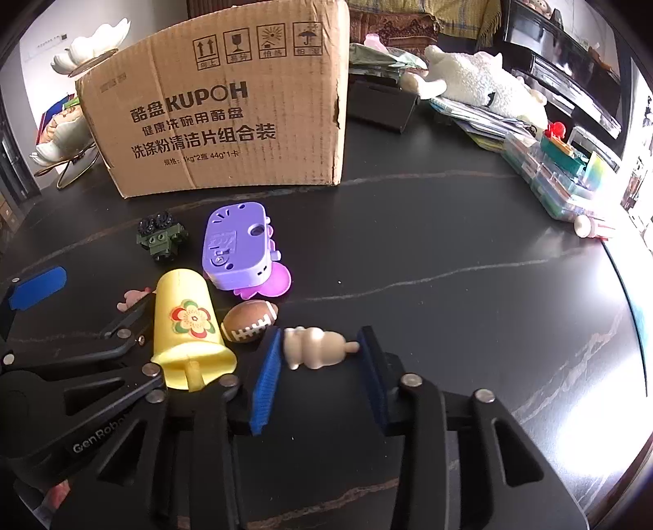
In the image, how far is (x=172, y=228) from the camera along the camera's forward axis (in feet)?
0.500

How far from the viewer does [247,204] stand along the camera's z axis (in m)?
0.154

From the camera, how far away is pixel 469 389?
0.353ft

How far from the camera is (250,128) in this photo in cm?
15.6

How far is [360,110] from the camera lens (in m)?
0.292

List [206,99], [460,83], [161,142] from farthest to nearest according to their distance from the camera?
[460,83] > [161,142] > [206,99]

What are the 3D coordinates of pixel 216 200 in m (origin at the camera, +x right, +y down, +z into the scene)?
(-0.089, -0.056, 0.198)

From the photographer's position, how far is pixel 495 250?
0.540 ft

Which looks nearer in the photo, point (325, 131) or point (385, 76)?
point (325, 131)

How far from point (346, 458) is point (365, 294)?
0.302 feet

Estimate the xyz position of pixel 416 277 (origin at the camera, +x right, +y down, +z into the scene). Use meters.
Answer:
(0.061, 0.008, 0.151)

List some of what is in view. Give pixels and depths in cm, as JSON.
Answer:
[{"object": "small brown football", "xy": [249, 320], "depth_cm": 11.8}, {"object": "plush toy", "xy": [477, 85], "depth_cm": 27.1}, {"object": "black table", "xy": [429, 253], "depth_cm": 16.3}, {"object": "purple toy", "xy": [236, 244], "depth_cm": 13.4}, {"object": "green brick vehicle", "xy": [161, 239], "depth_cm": 14.7}, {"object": "black box", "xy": [379, 104], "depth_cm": 28.5}]

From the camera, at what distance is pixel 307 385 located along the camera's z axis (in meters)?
0.115

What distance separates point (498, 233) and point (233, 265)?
0.208 m

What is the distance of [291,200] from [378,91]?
0.241m

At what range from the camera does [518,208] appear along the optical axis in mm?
198

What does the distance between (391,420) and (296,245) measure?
128 mm

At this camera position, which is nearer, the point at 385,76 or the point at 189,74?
the point at 189,74
